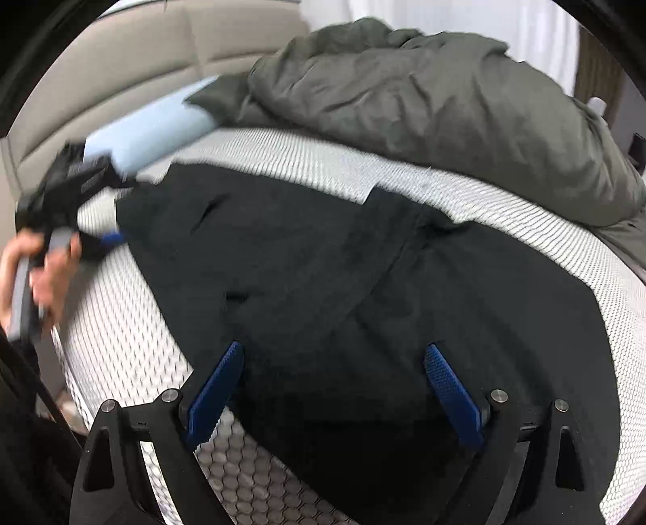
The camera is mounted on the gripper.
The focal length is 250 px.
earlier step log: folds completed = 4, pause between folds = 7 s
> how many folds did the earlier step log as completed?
The log recorded 4 folds completed.
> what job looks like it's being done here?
Someone seems to be handling or folding a dark garment on a bed with hand-held grippers.
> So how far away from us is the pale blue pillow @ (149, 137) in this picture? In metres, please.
0.430m
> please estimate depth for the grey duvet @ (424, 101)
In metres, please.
0.375m
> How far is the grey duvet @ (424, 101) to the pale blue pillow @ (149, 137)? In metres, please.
0.649m
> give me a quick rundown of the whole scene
A black piece of clothing is spread out on a bed with a pale textured cover, with a bunched-up olive-grey duvet and a light blue item behind it near a padded beige headboard. A black gripper with blue pads is in the foreground, and a hand holding another black device is at the left.
